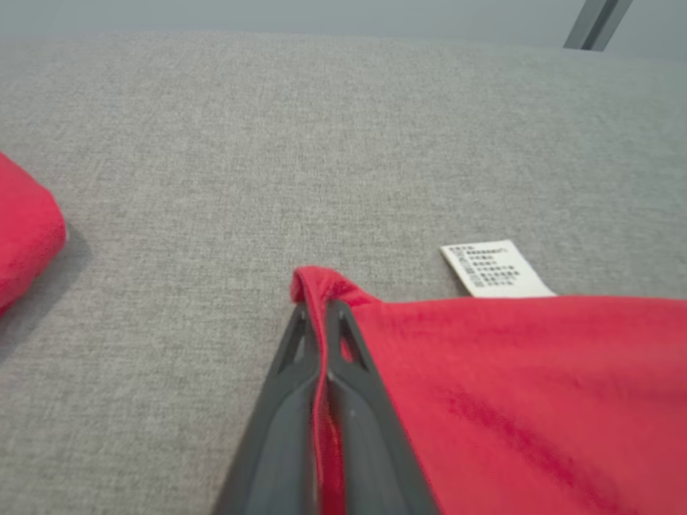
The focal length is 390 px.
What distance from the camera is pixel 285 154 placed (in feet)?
0.549

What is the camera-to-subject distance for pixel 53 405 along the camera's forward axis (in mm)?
101

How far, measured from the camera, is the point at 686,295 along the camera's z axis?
13.4 centimetres

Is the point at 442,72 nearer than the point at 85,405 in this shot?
No

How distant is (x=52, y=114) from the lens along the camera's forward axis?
0.600 ft

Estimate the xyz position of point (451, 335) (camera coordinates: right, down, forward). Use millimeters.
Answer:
(30, 22, 110)

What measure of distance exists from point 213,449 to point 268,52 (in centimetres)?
22.0

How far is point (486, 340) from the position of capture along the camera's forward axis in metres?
0.110

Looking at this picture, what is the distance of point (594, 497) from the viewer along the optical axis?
8.7cm

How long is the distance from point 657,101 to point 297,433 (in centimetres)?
26.6

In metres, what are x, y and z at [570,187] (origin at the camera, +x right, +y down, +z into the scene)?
(0.093, -0.029, 0.163)

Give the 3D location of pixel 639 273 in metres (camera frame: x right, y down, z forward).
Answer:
(0.104, 0.006, 0.139)

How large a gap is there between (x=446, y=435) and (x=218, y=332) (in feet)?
0.225

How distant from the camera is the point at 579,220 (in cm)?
15.2

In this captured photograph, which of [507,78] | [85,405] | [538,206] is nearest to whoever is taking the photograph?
[85,405]

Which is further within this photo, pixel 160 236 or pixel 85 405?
pixel 160 236

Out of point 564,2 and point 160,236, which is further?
point 564,2

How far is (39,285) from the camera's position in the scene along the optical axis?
0.121 m

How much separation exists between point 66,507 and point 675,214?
0.225m

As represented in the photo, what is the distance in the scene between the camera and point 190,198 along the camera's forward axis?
148 mm

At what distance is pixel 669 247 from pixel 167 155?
0.200 metres

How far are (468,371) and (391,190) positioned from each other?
0.078 metres

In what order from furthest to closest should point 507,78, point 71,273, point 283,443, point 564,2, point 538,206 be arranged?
point 564,2 > point 507,78 > point 538,206 > point 71,273 > point 283,443
